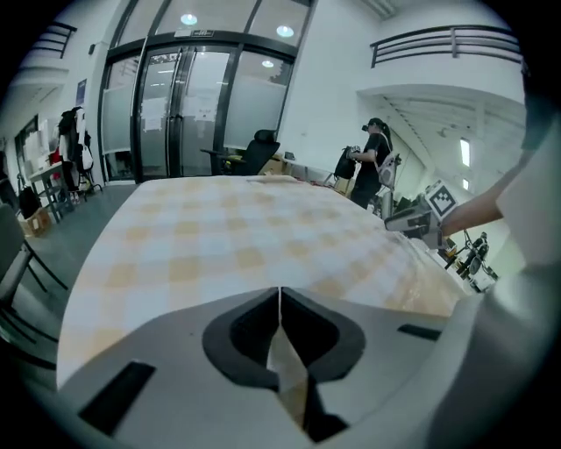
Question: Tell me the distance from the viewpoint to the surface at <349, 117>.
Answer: ~184.2 centimeters

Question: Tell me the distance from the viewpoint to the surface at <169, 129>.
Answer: ~143.0 centimeters

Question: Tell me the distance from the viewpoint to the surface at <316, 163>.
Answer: ~219.3 centimeters

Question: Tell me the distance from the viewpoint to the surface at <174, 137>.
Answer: ~154.3 centimeters

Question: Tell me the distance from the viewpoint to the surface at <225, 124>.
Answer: ~173.0 centimeters

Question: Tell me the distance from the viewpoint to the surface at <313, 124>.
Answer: ~183.7 centimeters

